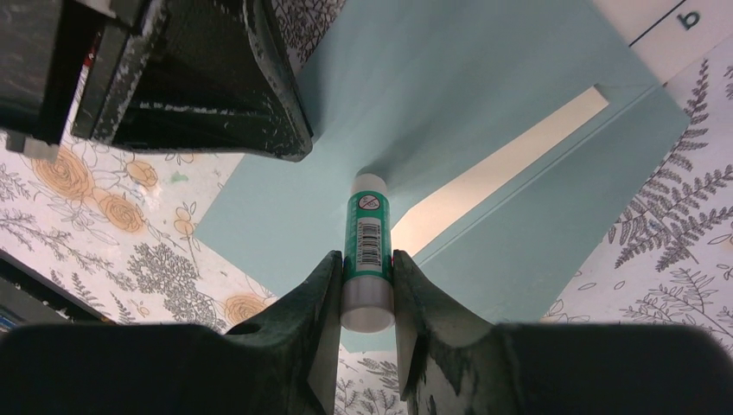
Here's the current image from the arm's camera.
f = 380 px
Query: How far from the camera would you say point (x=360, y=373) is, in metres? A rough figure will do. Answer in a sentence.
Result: From the viewpoint of this photo, point (x=360, y=373) is 0.27m away.
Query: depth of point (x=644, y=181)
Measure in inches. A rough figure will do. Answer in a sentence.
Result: The depth of point (x=644, y=181) is 6in.
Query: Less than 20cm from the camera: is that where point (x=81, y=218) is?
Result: Nope
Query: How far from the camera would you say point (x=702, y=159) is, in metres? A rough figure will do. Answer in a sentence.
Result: From the lens, point (x=702, y=159) is about 0.15m away.
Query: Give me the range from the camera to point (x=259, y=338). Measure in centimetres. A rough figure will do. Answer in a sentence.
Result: Point (x=259, y=338) is at a depth of 6cm.
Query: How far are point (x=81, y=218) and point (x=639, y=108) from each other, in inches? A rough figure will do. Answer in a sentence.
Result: The real-world distance between point (x=81, y=218) and point (x=639, y=108) is approximately 12in.
